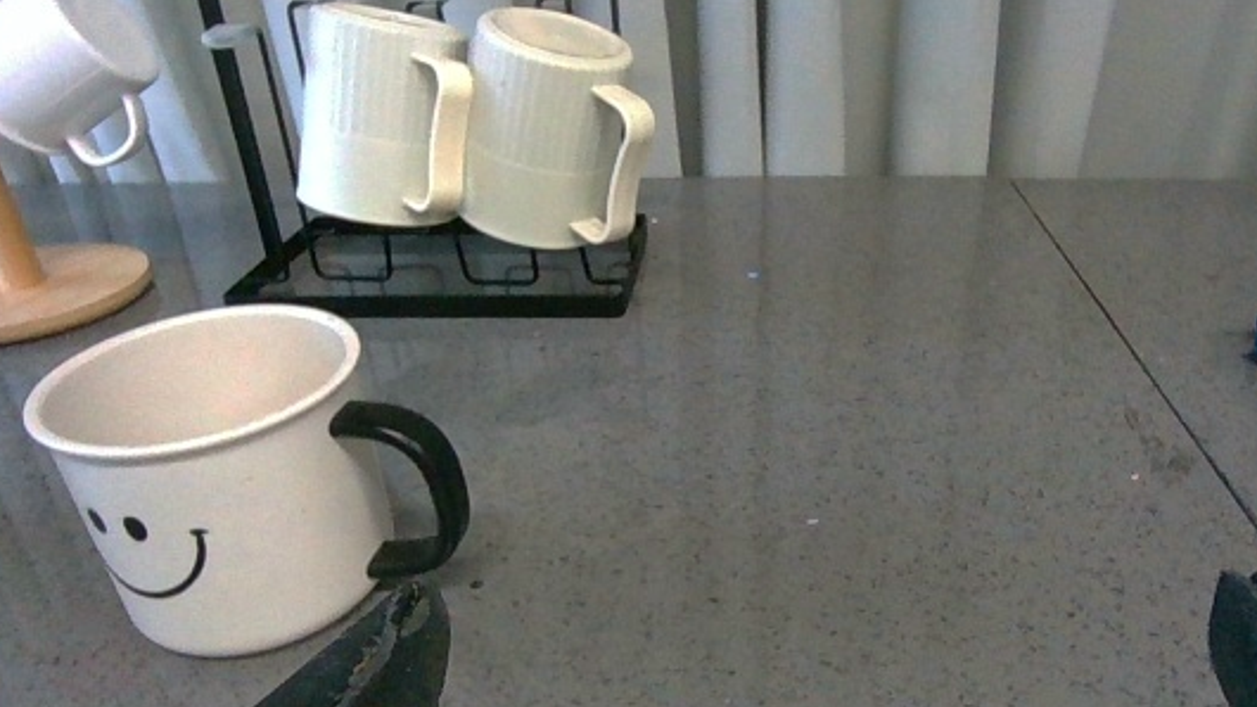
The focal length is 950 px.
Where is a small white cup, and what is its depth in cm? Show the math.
Location: (387, 77)
Endpoints: (378, 223), (392, 13)
Size in pixels = √((392 − 378)² + (223 − 13)²) = 210 px
Physical size ≈ 10.1 cm
Depth = focal length × physical size / size in pixels = 950 × 10.1 / 210 = 45.7 cm
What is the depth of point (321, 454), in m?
0.287
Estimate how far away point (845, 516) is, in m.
0.365
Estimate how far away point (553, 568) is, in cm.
34.1
